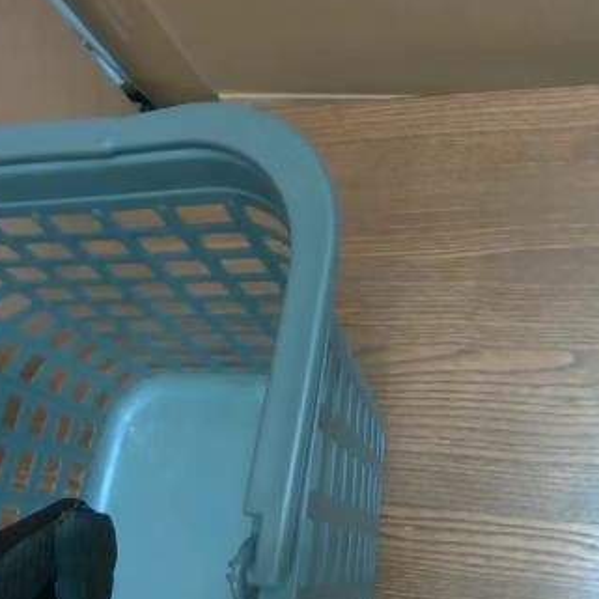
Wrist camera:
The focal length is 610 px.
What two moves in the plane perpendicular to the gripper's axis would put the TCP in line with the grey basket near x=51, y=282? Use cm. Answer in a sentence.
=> The in-plane displacement from the gripper axis to the grey basket near x=51, y=282 amounts to 20.3 cm to the left and 6.5 cm down.
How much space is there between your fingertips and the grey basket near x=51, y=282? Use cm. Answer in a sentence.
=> The fingertips are 33.9 cm from the grey basket near x=51, y=282.
